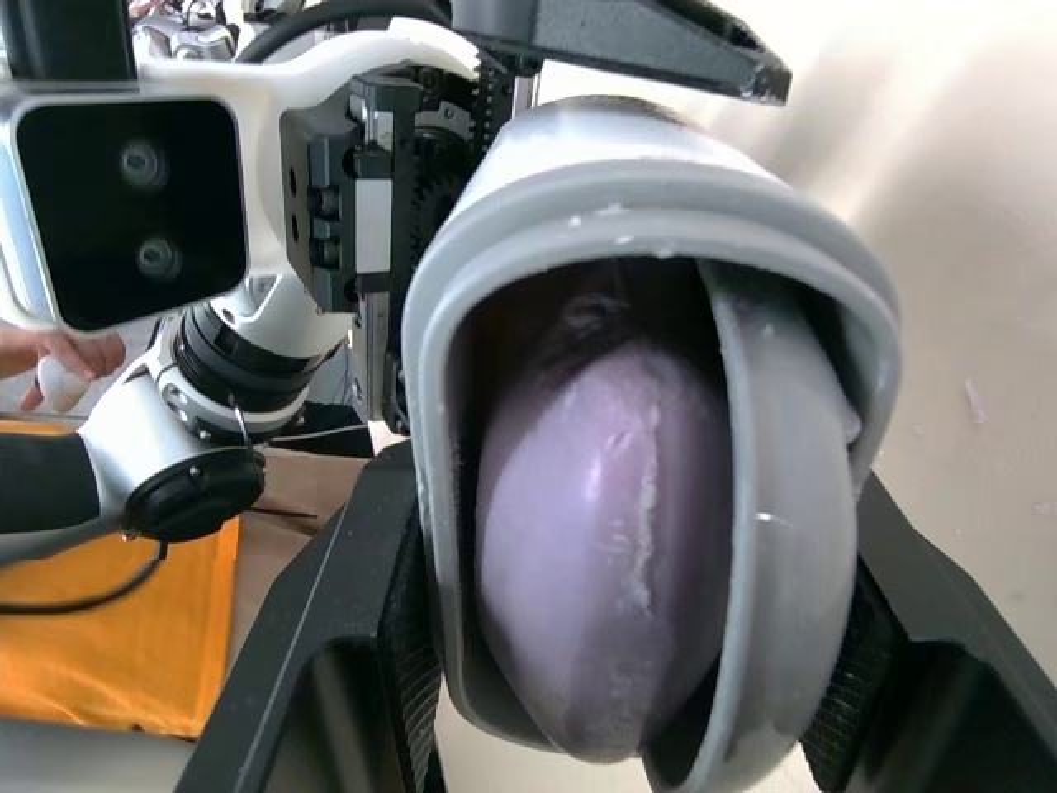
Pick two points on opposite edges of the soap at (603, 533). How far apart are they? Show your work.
Actual span ≈ 4.4 cm
Endpoints: (589, 758), (618, 300)
Span in pixels = √((618 - 589)² + (758 - 300)²) = 459 px
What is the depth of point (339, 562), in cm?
6.3
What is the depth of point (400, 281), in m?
0.125
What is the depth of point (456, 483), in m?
0.064
